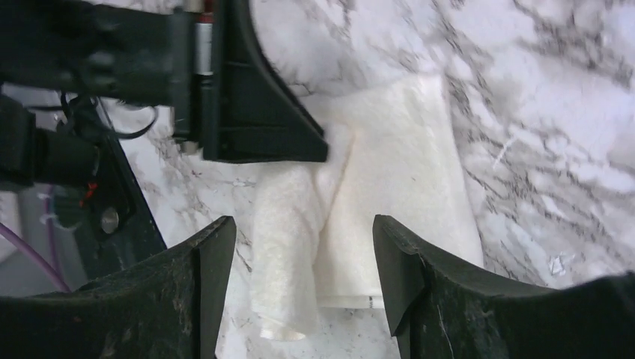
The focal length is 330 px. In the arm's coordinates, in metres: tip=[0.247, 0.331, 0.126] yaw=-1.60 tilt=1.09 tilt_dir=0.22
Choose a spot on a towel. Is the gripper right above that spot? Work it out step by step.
Towel: at (391, 172)
Going straight down, the gripper lands at: (373, 226)
Gap right in the picture ≈ 0.017 m
Gap up in the picture ≈ 0.040 m
Picture right, in the arm's axes = (cos(yaw), sin(yaw)) = (cos(-1.60), sin(-1.60)) = (-0.029, -1.000)
Picture up, in the arm's axes = (-sin(yaw), cos(yaw)) = (1.000, -0.029)
Move = gap right × picture right + gap up × picture up = 0.017 × (-0.029, -1.000) + 0.040 × (1.000, -0.029) = (0.040, -0.018) m
Goal = tip + move = (0.247, 0.331) + (0.040, -0.018) = (0.287, 0.313) m
Length of the move = √(0.040² + (-0.018)²) = 0.044 m
Lined up (within 0.02 m)? 0.044 ≥ 0.02, so no
